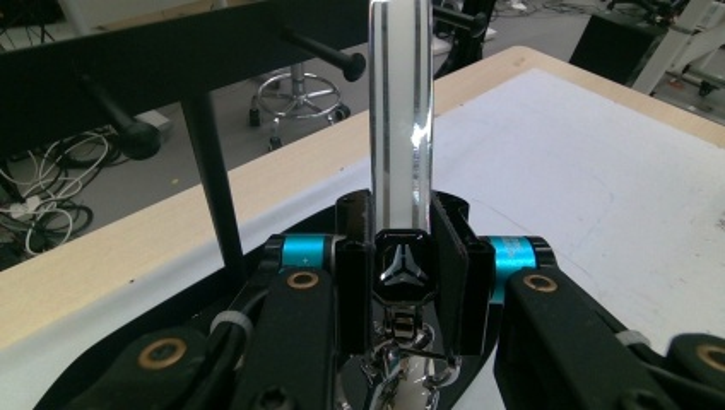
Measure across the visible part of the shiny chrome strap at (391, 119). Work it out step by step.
Physical size ≈ 1.6 cm
Opposite edges: (369, 120), (432, 119)
Size in the image = √((432 − 369)² + (120 − 119)²) = 63 px
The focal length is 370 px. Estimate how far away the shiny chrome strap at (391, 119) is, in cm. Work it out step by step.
Distance = focal length × physical size ÷ size in the image = 370 × 1.6 ÷ 63 = 9.4 cm
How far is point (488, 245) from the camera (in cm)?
7.7
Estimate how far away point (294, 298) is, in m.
0.064
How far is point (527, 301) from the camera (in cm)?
6.3
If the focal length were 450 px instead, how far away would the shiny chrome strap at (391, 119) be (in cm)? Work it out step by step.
Distance = focal length × physical size ÷ size in the image = 450 × 1.6 ÷ 63 = 11.4 cm
